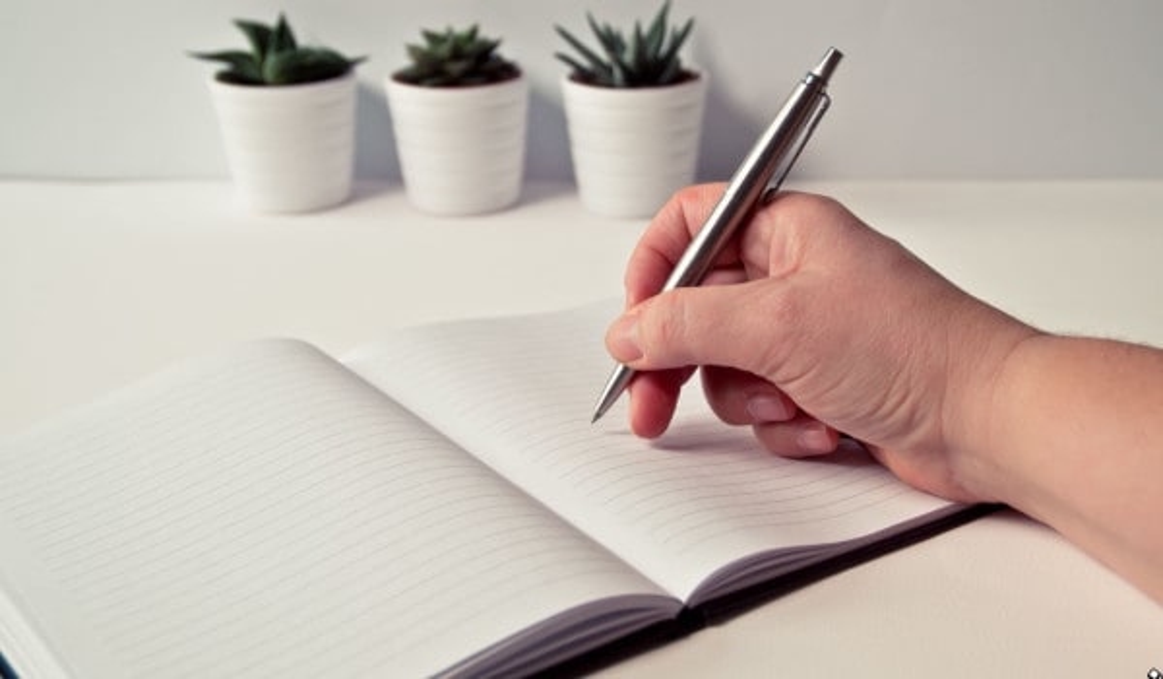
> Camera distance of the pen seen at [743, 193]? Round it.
0.62 m
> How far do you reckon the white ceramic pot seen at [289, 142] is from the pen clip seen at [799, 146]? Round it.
0.32 m
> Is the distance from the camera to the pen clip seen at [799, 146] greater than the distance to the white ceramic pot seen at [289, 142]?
nope
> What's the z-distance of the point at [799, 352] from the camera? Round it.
0.59 m
